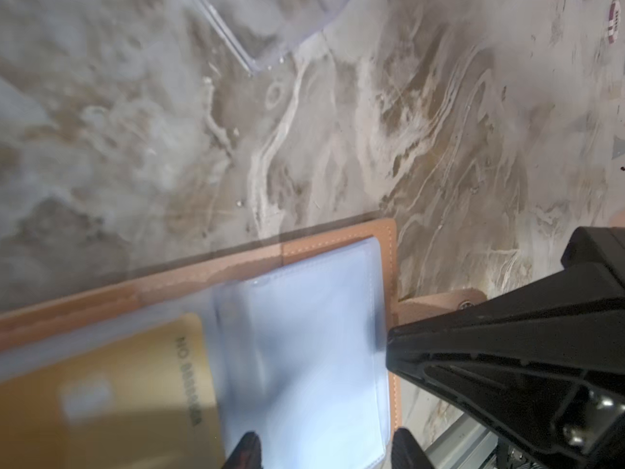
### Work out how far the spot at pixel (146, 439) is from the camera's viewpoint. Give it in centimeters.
The spot at pixel (146, 439) sits about 7.9 centimeters away.

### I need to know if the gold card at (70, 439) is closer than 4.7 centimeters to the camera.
Nope

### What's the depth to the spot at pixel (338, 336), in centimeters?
Somewhere near 12.3 centimeters.

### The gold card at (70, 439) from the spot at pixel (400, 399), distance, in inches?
About 5.5 inches.

